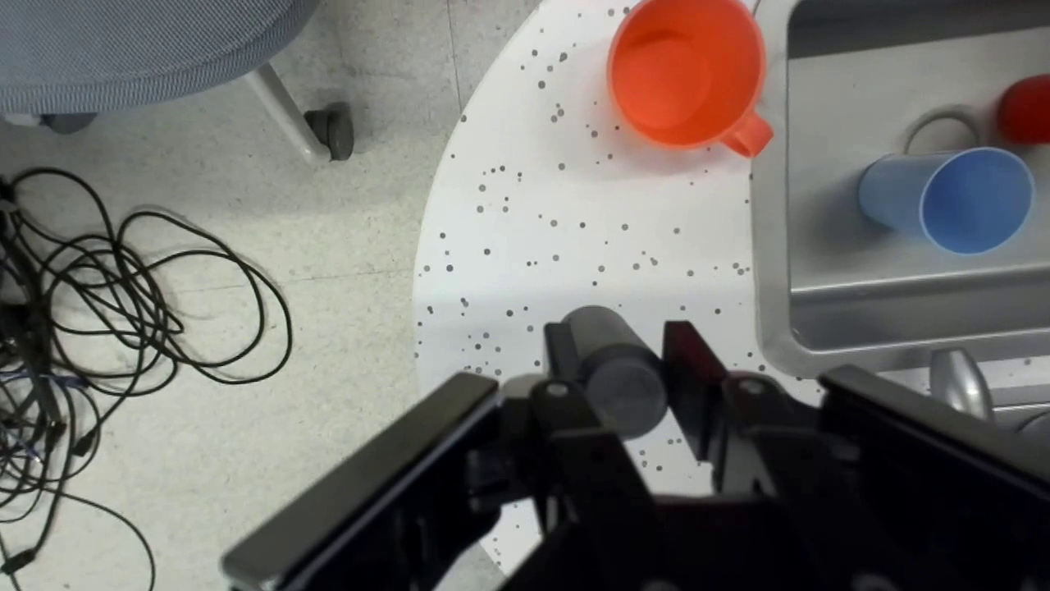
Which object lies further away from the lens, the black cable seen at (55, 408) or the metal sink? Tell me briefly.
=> the black cable
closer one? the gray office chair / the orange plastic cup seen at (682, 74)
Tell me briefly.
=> The orange plastic cup is nearer the lens.
